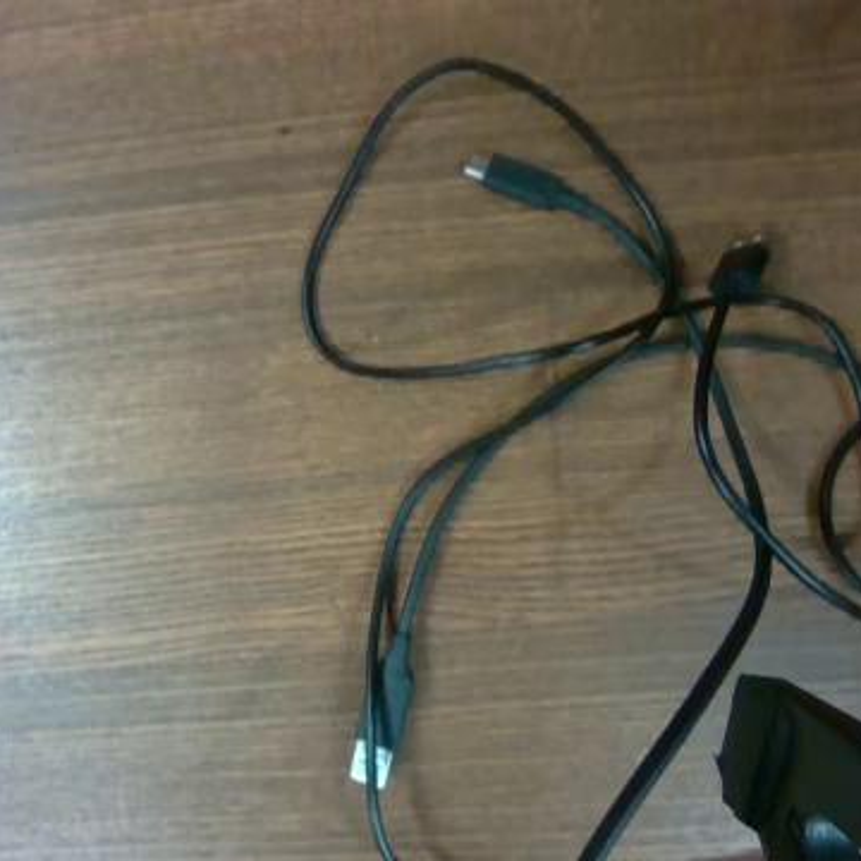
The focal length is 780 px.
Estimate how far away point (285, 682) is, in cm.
25.4
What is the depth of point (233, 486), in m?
0.257
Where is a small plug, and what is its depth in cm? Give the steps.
Position in the image: (742, 264)
Opposite edges: (731, 299), (747, 241)
Size in the image = √((747 - 731)² + (299 - 241)²) = 60 px
Real size ≈ 1.9 cm
Depth = focal length · real size / size in the image = 780 · 1.9 / 60 = 24.7 cm
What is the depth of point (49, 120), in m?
0.264
